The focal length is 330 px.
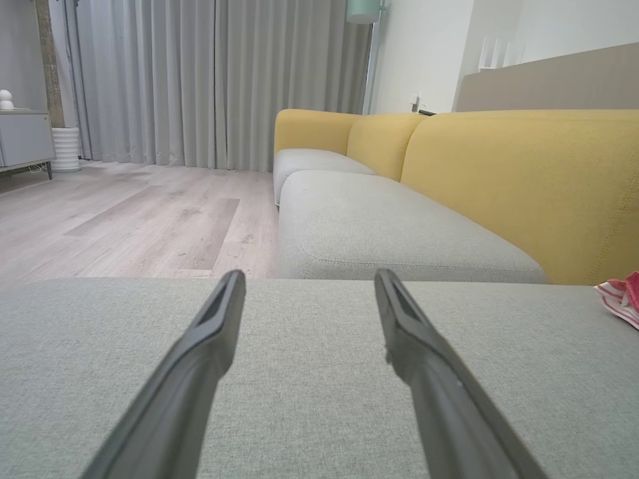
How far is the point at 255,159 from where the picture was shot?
3600 millimetres

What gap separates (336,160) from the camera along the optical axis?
2.136 m

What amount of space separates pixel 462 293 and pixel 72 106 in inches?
158.97

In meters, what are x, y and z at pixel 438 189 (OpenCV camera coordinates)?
(0.470, -0.198, 1.308)

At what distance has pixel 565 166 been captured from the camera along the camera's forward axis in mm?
760

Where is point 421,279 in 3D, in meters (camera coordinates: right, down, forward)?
(0.198, 0.078, 0.640)

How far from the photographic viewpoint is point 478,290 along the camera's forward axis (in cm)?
46.5

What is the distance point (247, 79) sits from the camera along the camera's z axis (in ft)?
10.949

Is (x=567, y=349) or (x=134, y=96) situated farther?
(x=134, y=96)

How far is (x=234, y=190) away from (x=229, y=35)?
171.5 centimetres

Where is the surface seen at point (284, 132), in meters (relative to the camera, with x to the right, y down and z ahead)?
(-0.299, -0.913, 2.790)

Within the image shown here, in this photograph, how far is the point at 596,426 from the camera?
233 mm

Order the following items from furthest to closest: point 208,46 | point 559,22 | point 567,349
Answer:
point 208,46 → point 559,22 → point 567,349

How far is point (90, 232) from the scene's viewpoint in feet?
4.865

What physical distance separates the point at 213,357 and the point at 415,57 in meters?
2.722

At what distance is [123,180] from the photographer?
258.7cm

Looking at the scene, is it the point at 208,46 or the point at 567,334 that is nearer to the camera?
the point at 567,334

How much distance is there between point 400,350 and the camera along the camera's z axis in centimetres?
8.1

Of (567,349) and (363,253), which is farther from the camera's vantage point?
(363,253)

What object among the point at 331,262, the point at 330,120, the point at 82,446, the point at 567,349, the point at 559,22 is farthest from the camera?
the point at 330,120

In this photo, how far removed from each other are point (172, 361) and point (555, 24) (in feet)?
6.721

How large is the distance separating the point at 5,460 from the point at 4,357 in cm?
11.7

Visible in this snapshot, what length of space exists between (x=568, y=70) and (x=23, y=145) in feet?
9.722
